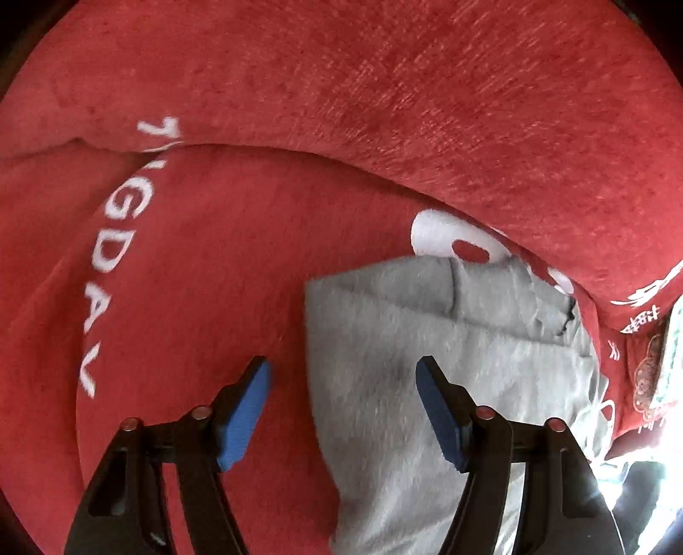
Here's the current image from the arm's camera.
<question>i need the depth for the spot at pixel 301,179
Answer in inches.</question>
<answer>5.9 in.</answer>
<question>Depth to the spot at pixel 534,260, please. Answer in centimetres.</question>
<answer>22.8 cm.</answer>
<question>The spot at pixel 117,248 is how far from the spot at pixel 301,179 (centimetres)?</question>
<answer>12.4 cm.</answer>
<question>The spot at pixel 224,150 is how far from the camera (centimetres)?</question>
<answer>13.9 cm.</answer>
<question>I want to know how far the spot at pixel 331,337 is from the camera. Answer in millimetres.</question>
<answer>121 mm.</answer>
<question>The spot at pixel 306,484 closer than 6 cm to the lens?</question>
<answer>No.</answer>
